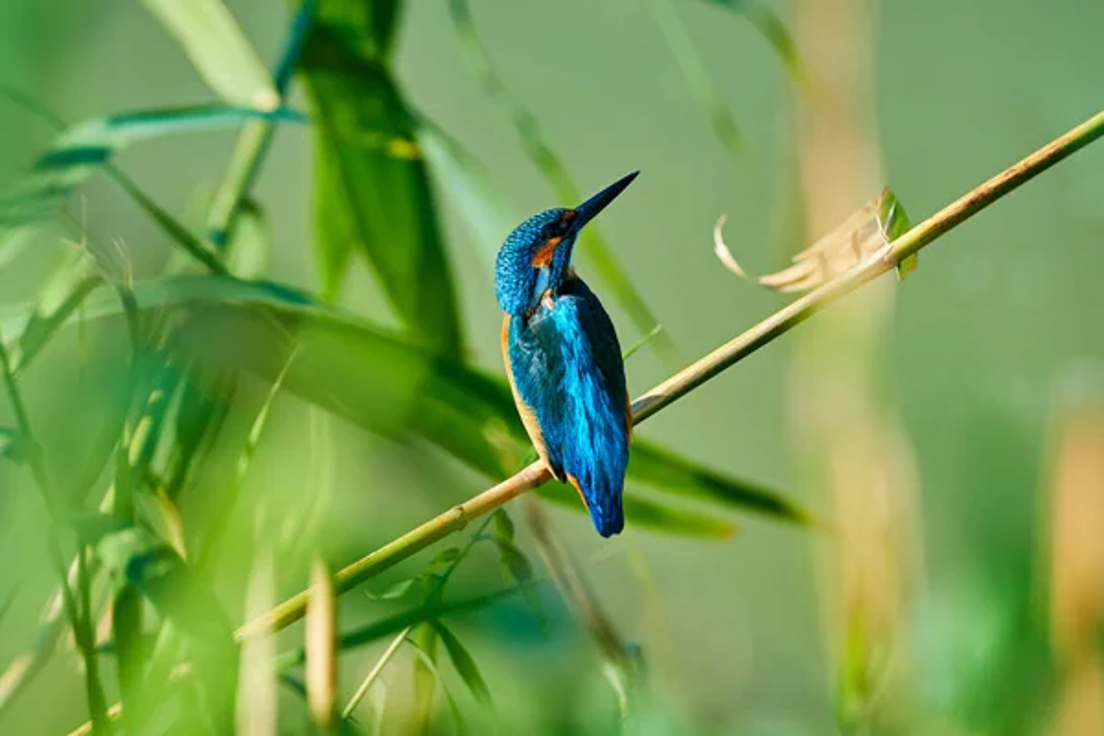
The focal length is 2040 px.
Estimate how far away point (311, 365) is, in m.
0.802
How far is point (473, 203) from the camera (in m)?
0.892
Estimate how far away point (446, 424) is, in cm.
86.2
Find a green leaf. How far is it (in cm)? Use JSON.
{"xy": [400, 383], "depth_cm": 80.3}
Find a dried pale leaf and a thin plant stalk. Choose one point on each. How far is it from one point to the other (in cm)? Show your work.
Dried pale leaf: at (832, 247), depth ≈ 73.4 cm
Thin plant stalk: at (376, 672), depth ≈ 69.1 cm
Gap across the image ≈ 21.7 cm
Depth gap = 73.4 − 69.1 = 4.3 cm
Straight-line distance = √(gap across the image² + depth gap²) = √(21.7² + 4.3²) = 22.1 cm
